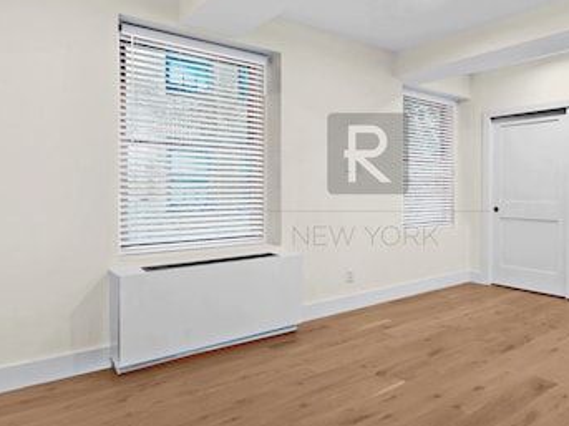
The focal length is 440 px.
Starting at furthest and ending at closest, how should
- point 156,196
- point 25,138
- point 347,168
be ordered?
1. point 347,168
2. point 156,196
3. point 25,138

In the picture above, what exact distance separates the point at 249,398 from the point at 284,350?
29.5 inches

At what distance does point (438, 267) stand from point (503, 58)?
8.25 feet

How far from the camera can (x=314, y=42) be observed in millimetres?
4086

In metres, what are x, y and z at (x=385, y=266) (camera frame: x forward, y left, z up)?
(4.65, -1.10, -0.56)

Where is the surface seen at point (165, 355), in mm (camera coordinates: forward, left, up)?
(3266, 761, -948)

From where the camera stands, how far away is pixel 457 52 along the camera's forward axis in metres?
3.89

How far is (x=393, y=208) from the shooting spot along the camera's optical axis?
4.68 metres

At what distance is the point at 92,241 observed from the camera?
10.7 ft

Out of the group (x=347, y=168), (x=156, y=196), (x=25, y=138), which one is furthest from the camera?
(x=347, y=168)

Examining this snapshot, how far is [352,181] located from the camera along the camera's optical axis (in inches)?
173

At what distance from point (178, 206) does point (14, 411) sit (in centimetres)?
155

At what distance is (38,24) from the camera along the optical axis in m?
3.00

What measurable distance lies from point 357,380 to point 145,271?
159cm

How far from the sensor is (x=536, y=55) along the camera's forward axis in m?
3.53

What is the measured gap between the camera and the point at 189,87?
3.63 m

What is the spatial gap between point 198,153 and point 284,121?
791 millimetres

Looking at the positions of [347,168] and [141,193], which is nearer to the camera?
[141,193]

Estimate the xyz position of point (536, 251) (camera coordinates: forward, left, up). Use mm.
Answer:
(4642, -2870, -442)

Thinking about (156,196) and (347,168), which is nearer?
(156,196)

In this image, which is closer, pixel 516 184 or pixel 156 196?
pixel 156 196

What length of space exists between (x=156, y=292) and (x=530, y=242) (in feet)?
12.9

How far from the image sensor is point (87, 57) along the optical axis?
315cm
